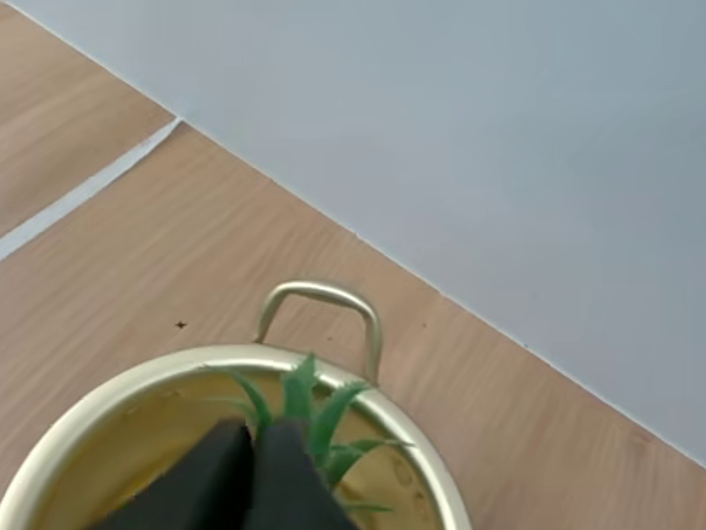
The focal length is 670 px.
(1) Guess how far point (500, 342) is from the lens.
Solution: 15.3 inches
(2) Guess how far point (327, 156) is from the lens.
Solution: 15.3 inches
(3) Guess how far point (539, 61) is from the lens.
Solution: 10.9 inches
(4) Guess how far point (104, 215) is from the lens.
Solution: 15.3 inches
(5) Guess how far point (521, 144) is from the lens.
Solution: 12.1 inches
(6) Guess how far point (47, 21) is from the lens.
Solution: 18.6 inches
